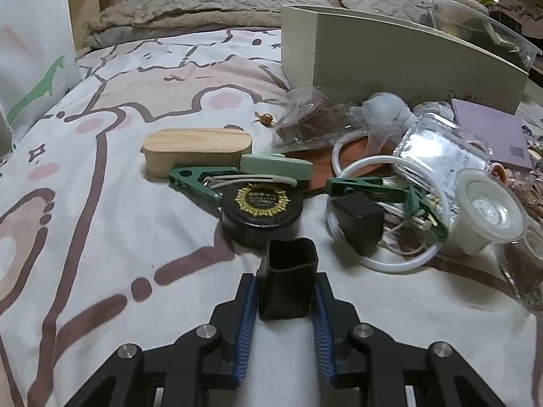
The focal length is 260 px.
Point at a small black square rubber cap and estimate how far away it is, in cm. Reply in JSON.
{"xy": [286, 283], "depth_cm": 10.4}
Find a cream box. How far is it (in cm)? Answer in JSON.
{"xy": [405, 58], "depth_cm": 19.7}
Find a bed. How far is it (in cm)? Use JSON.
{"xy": [69, 187], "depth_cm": 16.8}
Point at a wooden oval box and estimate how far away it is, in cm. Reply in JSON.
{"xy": [194, 149], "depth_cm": 17.8}
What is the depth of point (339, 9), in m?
0.351
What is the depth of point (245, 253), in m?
0.146
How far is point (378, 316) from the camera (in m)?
0.120
